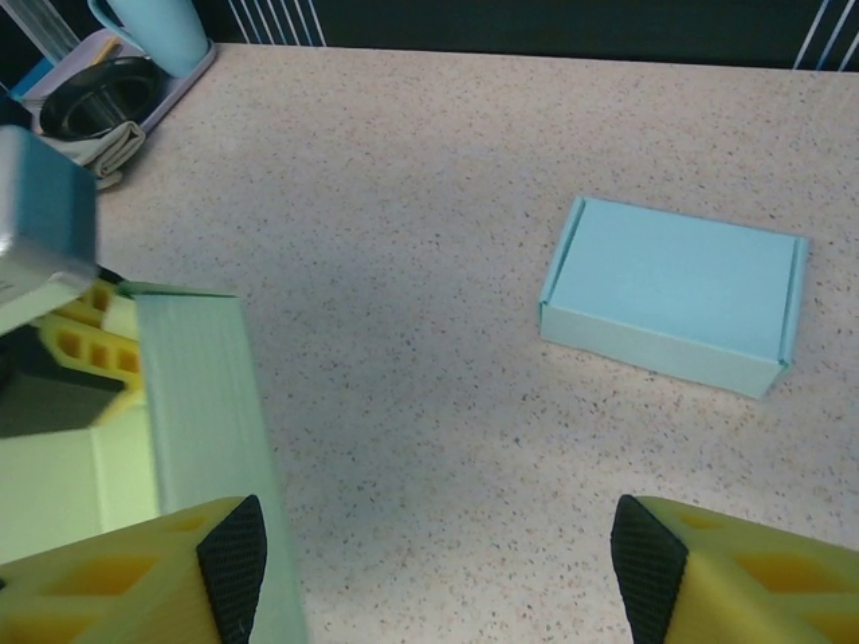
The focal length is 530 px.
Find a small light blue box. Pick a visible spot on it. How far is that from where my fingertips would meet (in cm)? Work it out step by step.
Where the fingertips would meet: pixel (439, 522), depth ≈ 9.3 cm
Small light blue box: pixel (690, 298), depth ≈ 33.8 cm
Ahead = object depth - fingertip depth = 33.8 - 9.3 = 24.5 cm
Right of the fingertips ≈ 16.6 cm
Down from the fingertips ≈ -5.3 cm
Distance = √(ahead² + right² + down²) = √(24.5² + 16.6² + (-5.3)²) = 30.1 cm
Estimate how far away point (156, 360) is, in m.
0.174
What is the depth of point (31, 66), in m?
0.743
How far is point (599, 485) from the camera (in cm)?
33.2
